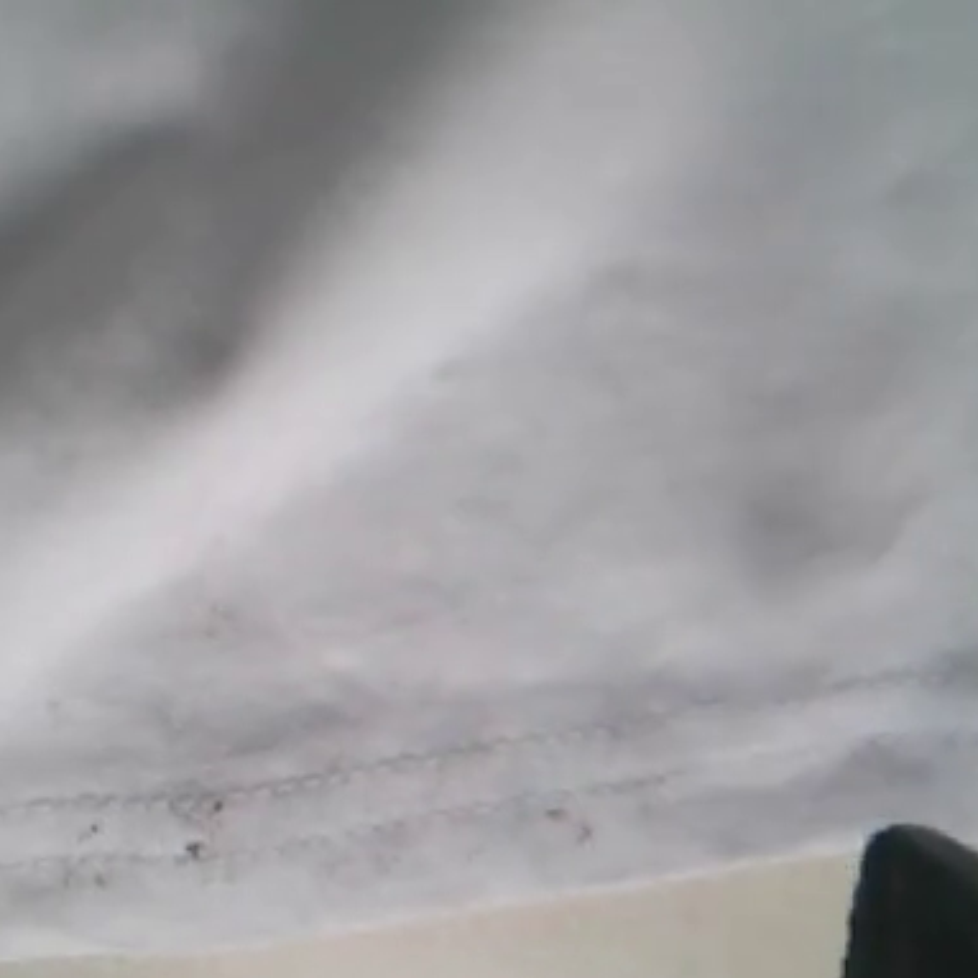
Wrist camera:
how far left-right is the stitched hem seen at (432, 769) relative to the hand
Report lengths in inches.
0.4 inches to the right
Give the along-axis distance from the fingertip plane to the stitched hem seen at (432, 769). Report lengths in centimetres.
approx. 3.0 centimetres
